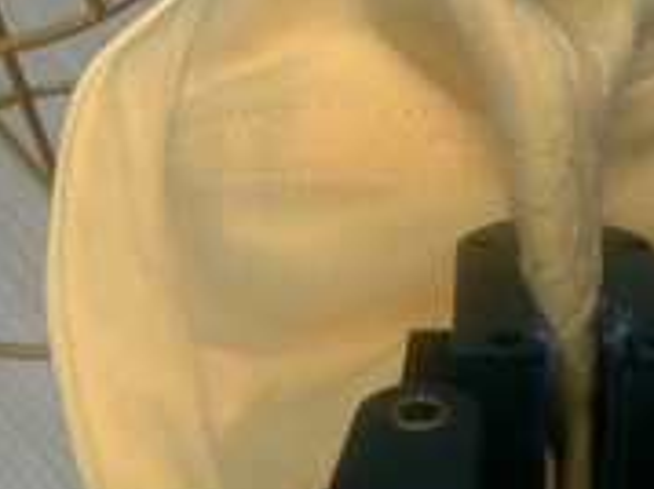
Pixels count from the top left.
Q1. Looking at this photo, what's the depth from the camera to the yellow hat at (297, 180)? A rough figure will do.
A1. 15 cm

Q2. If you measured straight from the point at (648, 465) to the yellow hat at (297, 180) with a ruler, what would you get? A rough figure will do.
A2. 9 cm

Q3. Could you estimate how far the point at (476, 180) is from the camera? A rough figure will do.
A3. 13 cm

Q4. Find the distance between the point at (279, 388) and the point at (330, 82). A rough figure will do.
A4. 6 cm

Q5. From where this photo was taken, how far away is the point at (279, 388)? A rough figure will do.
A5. 16 cm

